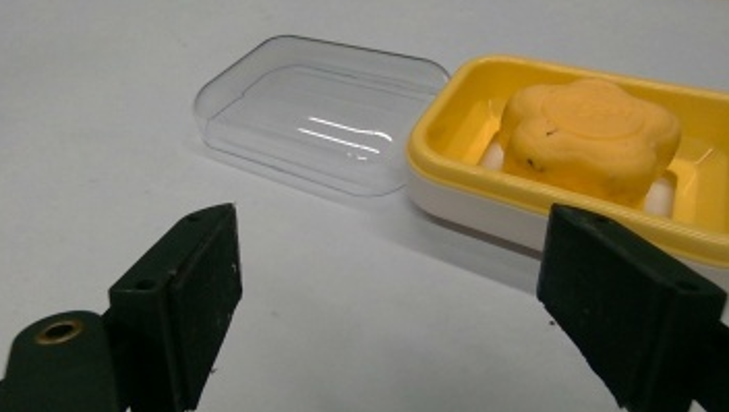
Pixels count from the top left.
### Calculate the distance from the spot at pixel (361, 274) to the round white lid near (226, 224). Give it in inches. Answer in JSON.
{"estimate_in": null}

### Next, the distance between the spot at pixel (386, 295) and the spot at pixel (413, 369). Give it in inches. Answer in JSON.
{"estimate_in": 1.2}

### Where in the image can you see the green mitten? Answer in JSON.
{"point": null}

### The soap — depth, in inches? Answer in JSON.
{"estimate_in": 6.4}

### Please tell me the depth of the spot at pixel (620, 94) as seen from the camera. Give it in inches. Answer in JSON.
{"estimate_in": 7.1}

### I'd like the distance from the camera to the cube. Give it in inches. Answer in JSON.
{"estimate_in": null}

